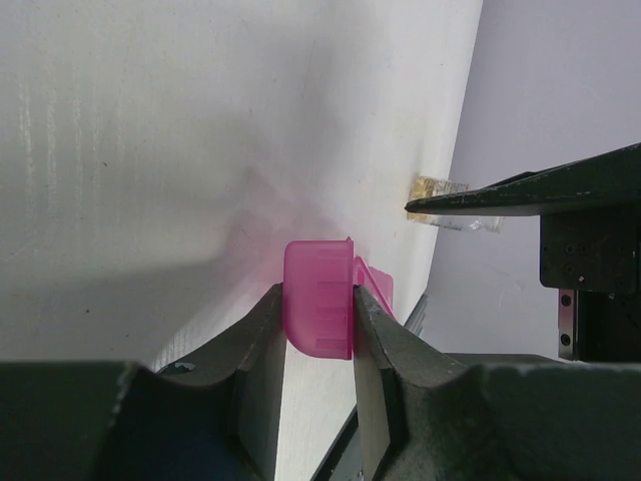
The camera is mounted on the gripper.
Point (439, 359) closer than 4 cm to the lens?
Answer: no
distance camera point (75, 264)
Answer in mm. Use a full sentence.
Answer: From the viewpoint of this photo, point (75, 264) is 83 mm away.
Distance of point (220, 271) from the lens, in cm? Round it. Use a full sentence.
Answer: Point (220, 271) appears at a camera distance of 13 cm.
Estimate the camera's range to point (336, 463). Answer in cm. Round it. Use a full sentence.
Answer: From the viewpoint of this photo, point (336, 463) is 34 cm away.
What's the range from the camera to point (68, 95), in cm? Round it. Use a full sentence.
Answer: The range from the camera to point (68, 95) is 7 cm.
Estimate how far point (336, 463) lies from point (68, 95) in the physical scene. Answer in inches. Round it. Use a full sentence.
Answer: The direct distance between point (68, 95) and point (336, 463) works out to 14 in.
